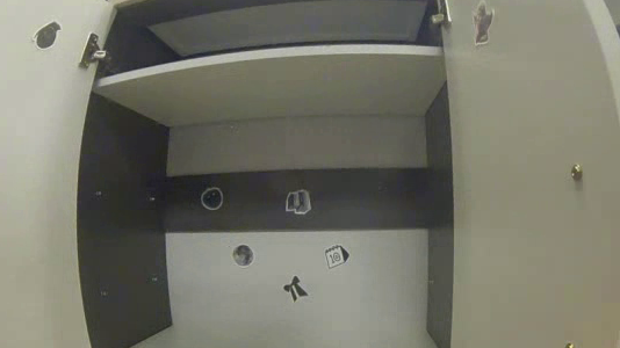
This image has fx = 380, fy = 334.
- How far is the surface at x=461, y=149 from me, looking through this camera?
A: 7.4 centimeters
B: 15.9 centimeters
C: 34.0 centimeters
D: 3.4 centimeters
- C: 34.0 centimeters
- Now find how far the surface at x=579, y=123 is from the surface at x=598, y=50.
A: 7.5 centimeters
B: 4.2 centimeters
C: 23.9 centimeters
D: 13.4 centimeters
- B: 4.2 centimeters
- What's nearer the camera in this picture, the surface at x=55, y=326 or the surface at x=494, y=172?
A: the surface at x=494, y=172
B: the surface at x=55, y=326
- A: the surface at x=494, y=172
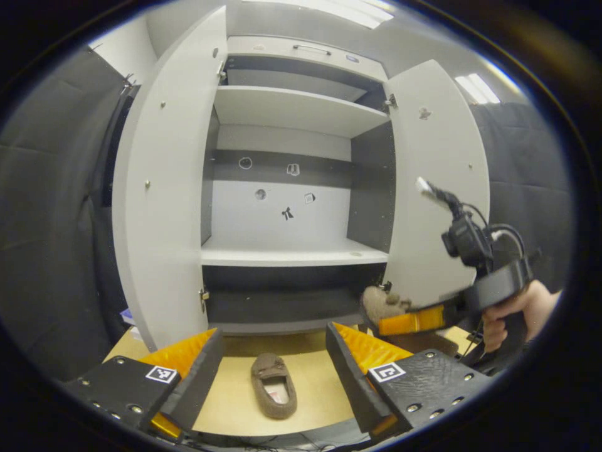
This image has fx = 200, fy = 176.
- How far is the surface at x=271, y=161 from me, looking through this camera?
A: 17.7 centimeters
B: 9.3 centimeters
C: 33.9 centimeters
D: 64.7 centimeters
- D: 64.7 centimeters
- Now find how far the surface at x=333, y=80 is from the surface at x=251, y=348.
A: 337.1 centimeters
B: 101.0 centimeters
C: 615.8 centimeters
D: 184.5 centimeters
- B: 101.0 centimeters
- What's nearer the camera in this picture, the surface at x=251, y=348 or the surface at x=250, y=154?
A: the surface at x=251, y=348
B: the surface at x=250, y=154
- A: the surface at x=251, y=348
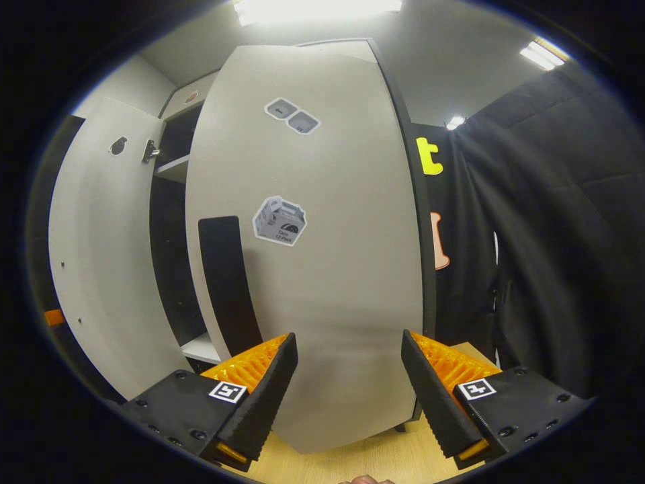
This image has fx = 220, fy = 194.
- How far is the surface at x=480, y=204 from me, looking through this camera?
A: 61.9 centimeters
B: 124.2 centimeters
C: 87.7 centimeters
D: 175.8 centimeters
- C: 87.7 centimeters
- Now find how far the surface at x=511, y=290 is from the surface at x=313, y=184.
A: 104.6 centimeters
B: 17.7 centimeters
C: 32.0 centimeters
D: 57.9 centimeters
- A: 104.6 centimeters
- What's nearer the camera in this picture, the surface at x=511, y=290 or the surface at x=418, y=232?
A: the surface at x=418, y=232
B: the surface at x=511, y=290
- A: the surface at x=418, y=232
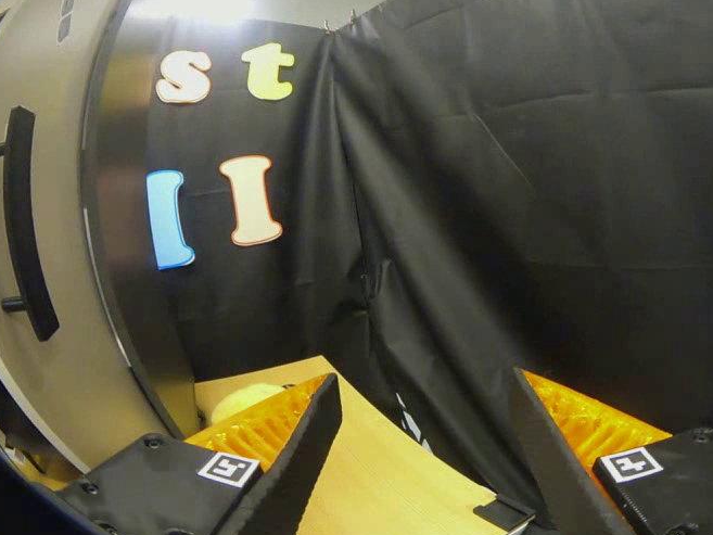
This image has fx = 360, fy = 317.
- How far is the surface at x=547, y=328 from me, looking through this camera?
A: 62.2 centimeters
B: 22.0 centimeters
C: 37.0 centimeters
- A: 62.2 centimeters
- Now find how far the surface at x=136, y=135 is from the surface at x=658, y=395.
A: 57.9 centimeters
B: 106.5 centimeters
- B: 106.5 centimeters
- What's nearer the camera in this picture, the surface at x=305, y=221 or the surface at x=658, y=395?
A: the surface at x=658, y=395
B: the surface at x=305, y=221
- A: the surface at x=658, y=395
